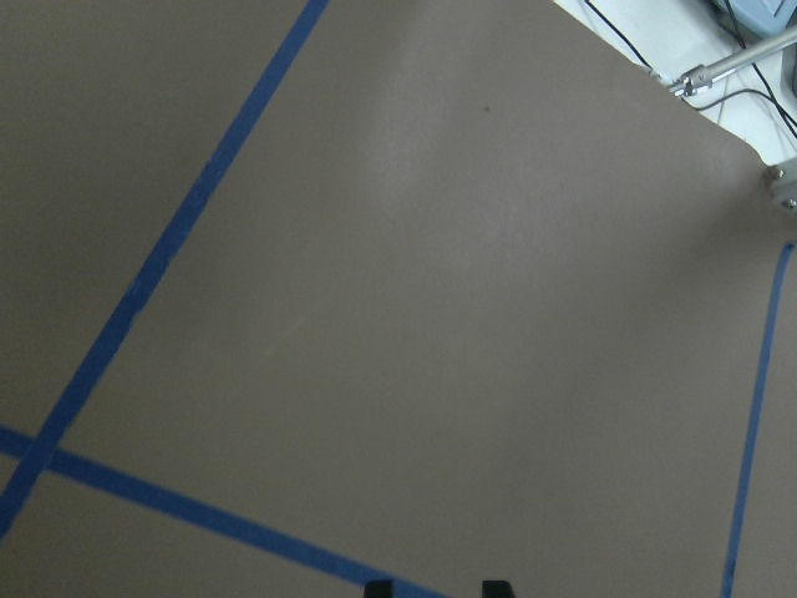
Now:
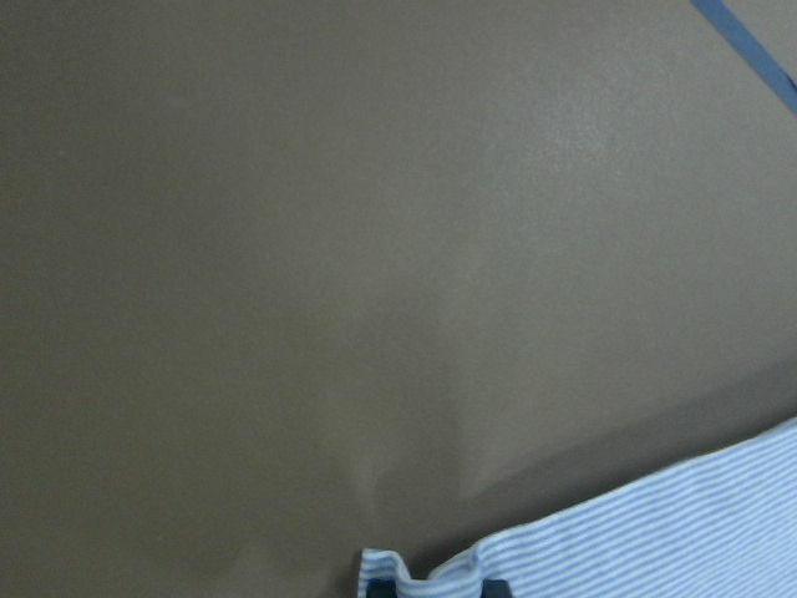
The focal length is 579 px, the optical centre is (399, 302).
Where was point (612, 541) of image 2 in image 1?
out of view
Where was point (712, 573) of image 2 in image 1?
out of view
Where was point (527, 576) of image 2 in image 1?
out of view
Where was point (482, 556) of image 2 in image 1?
out of view
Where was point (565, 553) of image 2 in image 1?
out of view
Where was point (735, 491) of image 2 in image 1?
out of view
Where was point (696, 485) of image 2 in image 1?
out of view
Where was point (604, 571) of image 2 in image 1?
out of view
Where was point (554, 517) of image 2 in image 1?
out of view
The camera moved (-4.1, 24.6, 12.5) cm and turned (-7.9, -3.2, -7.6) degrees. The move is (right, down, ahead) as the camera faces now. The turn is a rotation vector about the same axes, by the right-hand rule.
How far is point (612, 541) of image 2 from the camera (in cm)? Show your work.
Match in image 1: out of view, so can't triangulate
Estimated depth: about 18.6 cm
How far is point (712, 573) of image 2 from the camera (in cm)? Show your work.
Match in image 1: out of view, so can't triangulate
Estimated depth: about 20.1 cm
